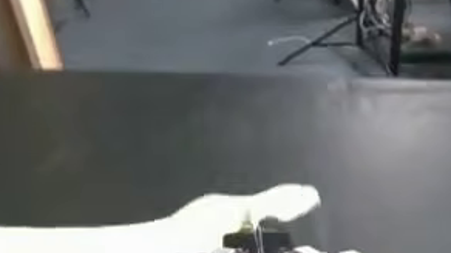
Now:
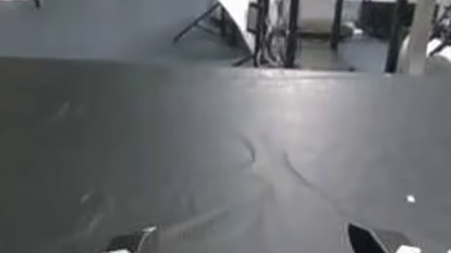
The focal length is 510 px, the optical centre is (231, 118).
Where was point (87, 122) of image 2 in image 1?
[86, 173]
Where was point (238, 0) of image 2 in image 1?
out of view
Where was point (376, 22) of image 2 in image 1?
out of view
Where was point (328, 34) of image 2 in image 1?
out of view
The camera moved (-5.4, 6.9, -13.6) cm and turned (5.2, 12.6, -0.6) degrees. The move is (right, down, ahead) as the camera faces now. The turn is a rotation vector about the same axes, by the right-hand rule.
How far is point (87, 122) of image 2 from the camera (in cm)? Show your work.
In image 1: (86, 173)
Lens distortion: small
Corrected for the turn = (86, 173) rotated by (-5.2, -12.6, 0.6) degrees = (-50, 226)
Parallax in x = -50 - 87 = -137 px
Pixels from centre = -50 - 231 = -281 px
Depth = (focal length * move right - pixels from centre * move ahead) / parallax = (510 * (-5.4) - (-281) * (-13.6)) / (-137) = (-2754 - 3821.6) / (-137) = -6575.6 / (-137) = 48.0 cm
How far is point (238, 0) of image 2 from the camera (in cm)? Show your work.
In image 1: out of view, so can't triangulate
Depth: about 330.8 cm
